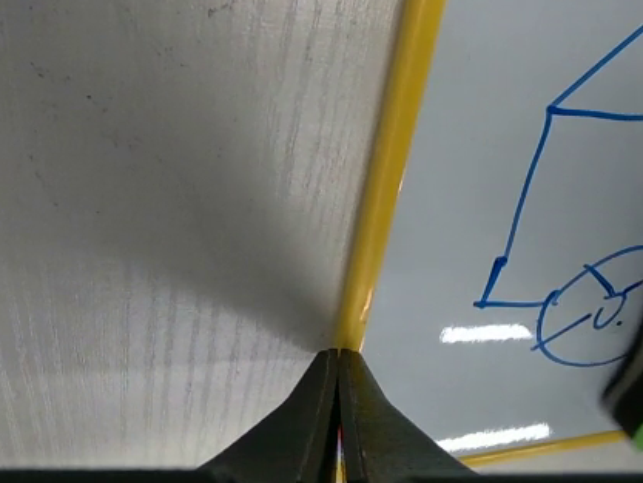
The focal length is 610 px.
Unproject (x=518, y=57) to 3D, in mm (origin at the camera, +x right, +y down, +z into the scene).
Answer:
(38, -36, 121)

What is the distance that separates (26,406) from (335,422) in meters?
0.075

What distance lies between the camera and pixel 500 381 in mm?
175

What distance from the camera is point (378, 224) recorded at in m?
0.133

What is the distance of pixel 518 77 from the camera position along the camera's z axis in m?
0.123

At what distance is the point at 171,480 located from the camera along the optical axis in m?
0.031

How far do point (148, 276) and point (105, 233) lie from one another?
13 millimetres

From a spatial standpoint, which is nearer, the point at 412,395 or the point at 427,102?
the point at 427,102

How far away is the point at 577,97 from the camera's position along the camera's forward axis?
12.9 cm

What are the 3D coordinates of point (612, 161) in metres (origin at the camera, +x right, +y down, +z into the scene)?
(0.068, -0.019, 0.141)

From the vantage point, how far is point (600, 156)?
14.0 centimetres

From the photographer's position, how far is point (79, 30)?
0.098 meters

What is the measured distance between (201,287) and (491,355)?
3.38 inches

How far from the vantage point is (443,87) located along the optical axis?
120 millimetres

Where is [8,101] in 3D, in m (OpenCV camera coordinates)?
(-0.051, -0.023, 0.100)

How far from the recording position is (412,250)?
0.140m

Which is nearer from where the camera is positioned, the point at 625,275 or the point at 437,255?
the point at 437,255

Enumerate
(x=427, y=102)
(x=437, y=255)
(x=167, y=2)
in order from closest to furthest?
(x=167, y=2) → (x=427, y=102) → (x=437, y=255)

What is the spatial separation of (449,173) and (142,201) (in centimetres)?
6.4

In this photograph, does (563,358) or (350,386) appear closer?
(350,386)

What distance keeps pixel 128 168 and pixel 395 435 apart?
67mm

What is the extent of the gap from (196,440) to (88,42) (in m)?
0.100

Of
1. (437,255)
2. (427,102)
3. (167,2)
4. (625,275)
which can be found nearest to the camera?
(167,2)
